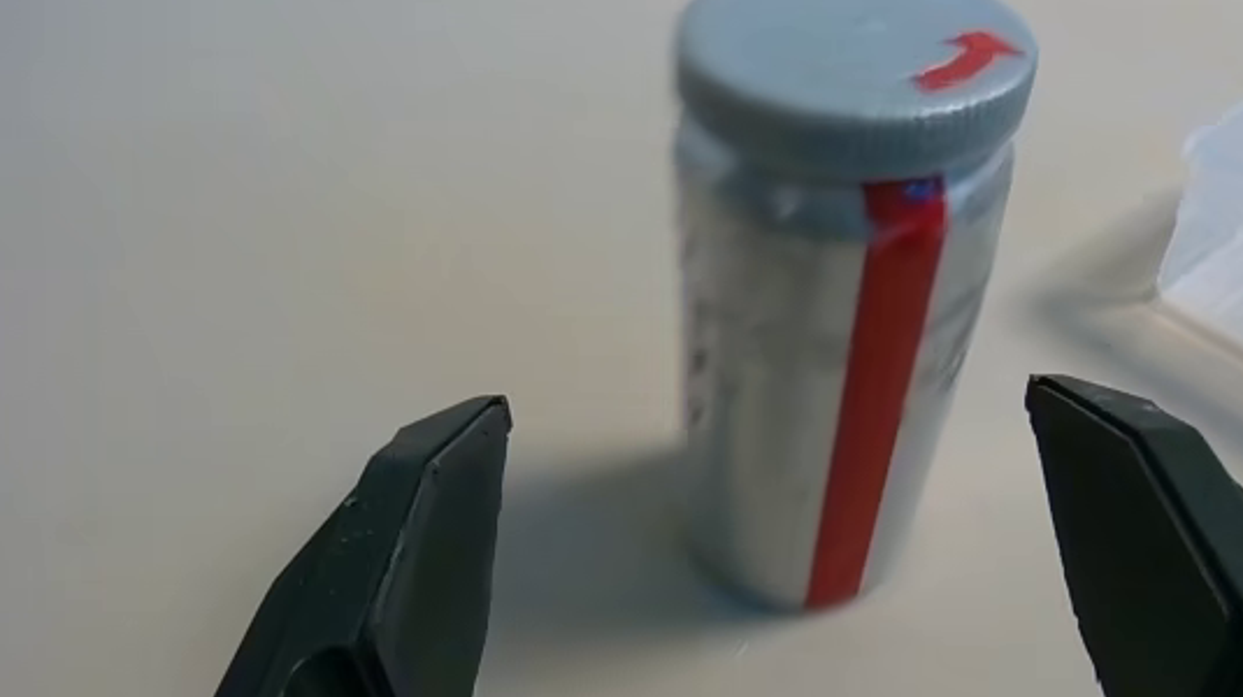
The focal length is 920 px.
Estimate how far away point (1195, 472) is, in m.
0.092
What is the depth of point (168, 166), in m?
0.286
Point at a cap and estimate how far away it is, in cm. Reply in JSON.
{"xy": [828, 68], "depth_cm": 12.6}
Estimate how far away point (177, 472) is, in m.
0.203
